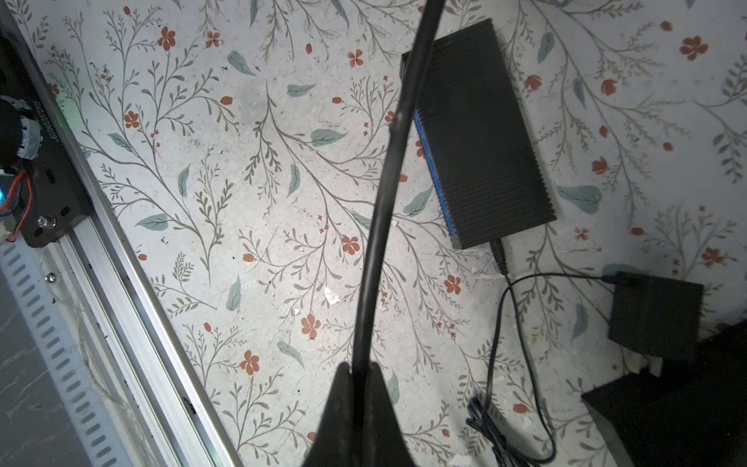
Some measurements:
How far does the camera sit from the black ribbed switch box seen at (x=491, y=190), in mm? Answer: ~182 millimeters.
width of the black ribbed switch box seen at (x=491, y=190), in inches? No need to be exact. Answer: ~3 inches.
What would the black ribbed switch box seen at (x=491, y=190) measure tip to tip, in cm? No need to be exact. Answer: ~14 centimeters.
